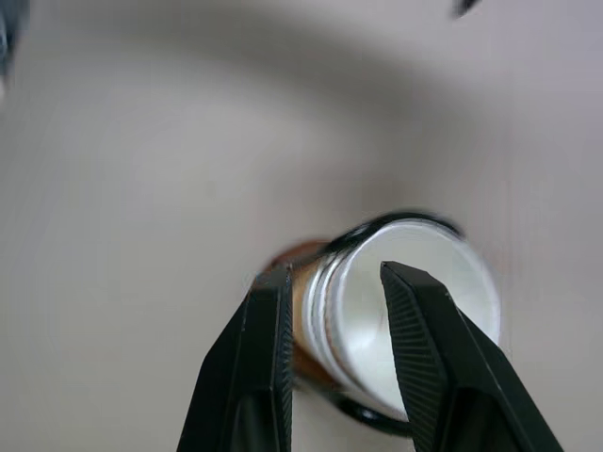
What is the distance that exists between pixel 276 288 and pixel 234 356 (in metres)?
0.019

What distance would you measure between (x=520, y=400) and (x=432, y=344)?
0.050ft

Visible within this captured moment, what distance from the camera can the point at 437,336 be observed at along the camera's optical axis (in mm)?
67

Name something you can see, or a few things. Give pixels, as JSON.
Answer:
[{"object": "white cup", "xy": [367, 315]}]

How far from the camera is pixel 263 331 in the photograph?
0.225 feet

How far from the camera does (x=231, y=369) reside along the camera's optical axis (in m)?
0.063

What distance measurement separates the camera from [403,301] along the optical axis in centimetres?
8.1

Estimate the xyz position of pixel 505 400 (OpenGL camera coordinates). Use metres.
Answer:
(0.033, -0.028, -0.058)

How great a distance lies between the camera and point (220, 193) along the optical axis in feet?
0.870

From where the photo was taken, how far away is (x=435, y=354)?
6.5 cm

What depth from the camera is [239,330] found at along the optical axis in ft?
0.227

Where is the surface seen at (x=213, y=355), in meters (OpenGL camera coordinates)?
(-0.015, -0.023, -0.066)

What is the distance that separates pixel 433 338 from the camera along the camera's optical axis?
0.219 feet
